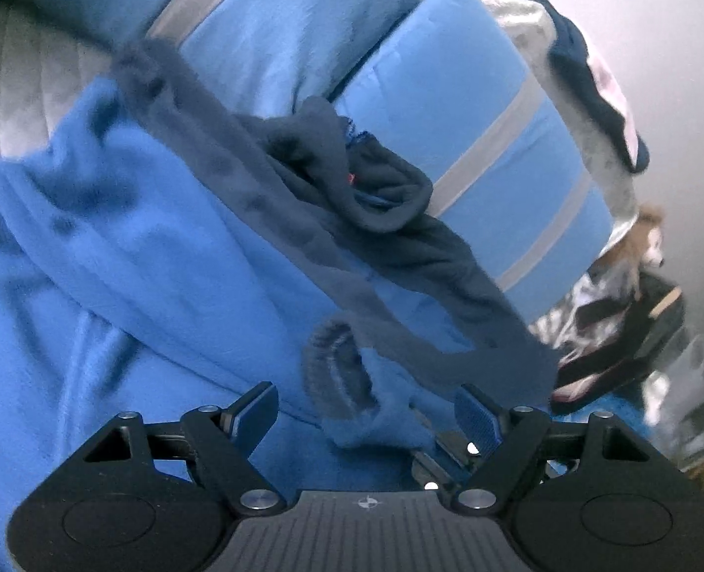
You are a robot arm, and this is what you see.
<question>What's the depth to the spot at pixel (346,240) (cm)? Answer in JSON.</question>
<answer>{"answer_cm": 36.1}</answer>
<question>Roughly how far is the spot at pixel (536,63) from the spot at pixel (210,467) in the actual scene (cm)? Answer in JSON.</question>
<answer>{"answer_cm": 68.1}</answer>
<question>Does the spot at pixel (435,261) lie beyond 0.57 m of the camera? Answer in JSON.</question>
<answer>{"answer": false}</answer>
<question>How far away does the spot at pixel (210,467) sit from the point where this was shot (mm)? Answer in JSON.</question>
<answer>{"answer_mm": 68}</answer>
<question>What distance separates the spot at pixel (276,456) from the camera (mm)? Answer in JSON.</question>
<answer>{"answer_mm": 187}</answer>
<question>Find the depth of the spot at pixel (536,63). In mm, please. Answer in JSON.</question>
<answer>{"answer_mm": 482}</answer>
